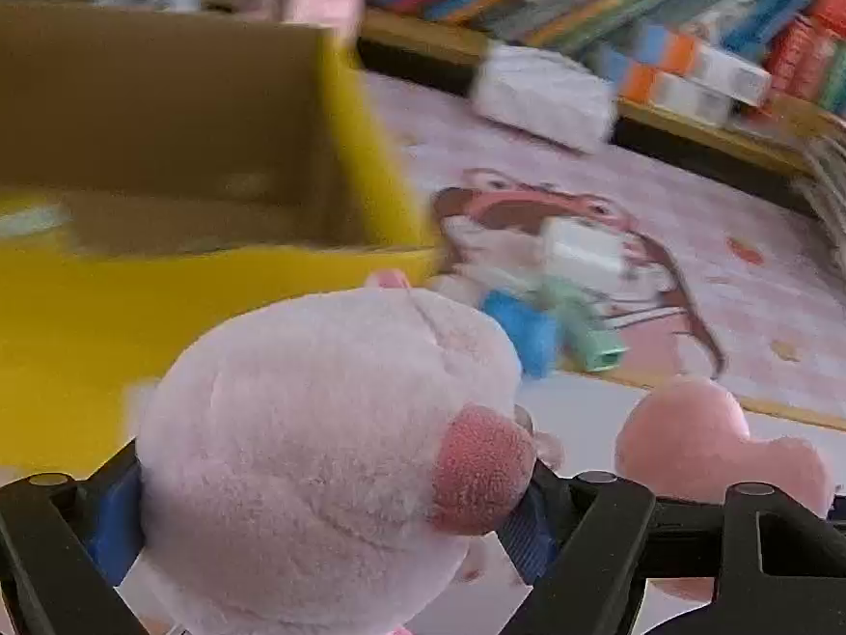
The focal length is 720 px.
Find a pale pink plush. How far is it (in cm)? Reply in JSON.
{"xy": [326, 451], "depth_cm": 10.5}
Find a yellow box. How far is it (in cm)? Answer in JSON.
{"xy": [214, 159], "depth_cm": 41.9}
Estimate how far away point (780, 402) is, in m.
0.384
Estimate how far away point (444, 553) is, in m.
0.109
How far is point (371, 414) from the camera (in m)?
0.106
